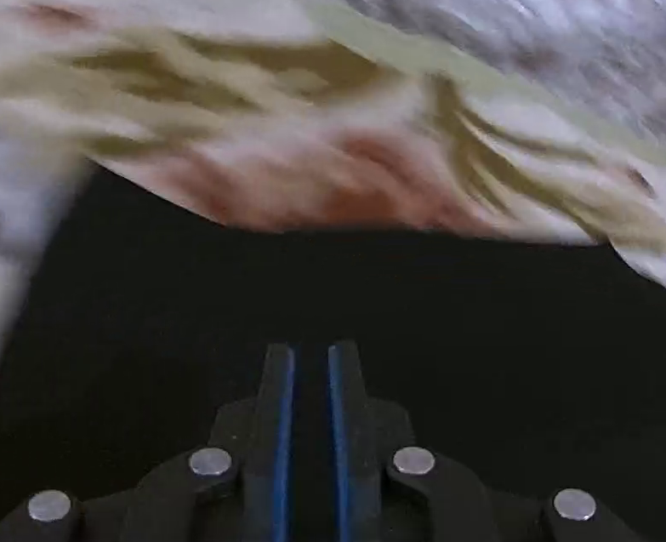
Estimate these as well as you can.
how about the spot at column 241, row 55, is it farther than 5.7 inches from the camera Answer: Yes
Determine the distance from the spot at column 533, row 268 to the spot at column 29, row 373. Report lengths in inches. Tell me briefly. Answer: 9.7 inches or so.
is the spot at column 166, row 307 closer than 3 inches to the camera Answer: No
